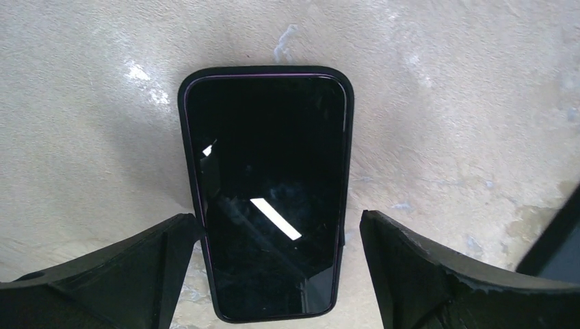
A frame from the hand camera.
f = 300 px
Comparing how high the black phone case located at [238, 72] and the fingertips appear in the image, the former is higher.
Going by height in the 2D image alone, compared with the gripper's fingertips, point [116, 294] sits lower.
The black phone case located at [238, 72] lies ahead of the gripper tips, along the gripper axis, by 1 in.
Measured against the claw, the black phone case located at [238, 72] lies left.
